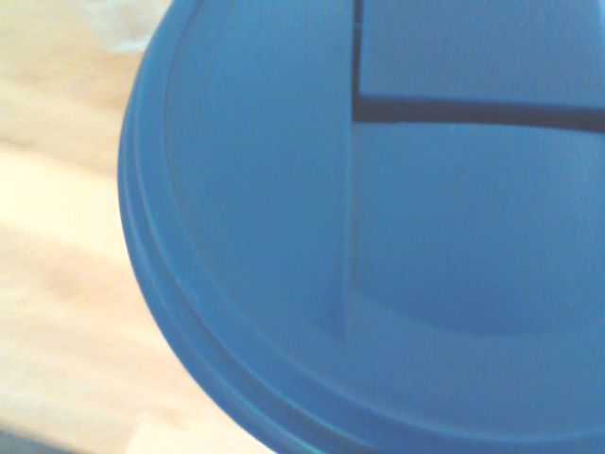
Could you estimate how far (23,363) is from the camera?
428 millimetres

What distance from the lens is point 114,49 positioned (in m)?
0.47

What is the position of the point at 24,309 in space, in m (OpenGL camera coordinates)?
(-0.208, -0.061, -0.433)

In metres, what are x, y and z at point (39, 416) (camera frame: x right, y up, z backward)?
(-0.192, -0.138, -0.423)

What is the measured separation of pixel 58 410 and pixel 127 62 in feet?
0.90

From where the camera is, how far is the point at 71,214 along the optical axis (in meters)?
0.45

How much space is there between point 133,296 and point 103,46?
204 millimetres

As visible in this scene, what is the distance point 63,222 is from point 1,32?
16.5cm

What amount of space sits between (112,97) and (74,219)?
0.10m

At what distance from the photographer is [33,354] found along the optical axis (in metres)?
0.43

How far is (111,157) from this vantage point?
0.45 metres

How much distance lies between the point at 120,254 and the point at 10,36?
19.9cm

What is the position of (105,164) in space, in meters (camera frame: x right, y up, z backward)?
(-0.155, 0.051, -0.453)

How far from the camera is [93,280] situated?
1.438 feet

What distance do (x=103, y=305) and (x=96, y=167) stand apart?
0.11 m

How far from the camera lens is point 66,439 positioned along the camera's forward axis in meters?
0.42

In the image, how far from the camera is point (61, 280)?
0.44 m

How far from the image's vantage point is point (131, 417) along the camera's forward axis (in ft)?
1.39
